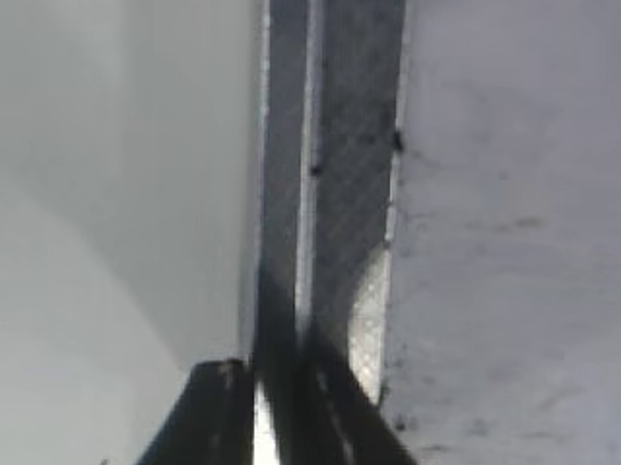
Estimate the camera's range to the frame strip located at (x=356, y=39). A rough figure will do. Depth: 10 cm.
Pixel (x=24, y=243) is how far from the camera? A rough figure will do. The depth is 11 cm.
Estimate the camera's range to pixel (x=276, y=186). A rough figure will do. It's about 11 cm away.
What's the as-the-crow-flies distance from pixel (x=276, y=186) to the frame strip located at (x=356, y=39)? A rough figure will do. That's roughly 2 cm.
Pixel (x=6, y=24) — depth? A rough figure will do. Depth: 10 cm.
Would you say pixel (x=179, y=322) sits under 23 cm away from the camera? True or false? true
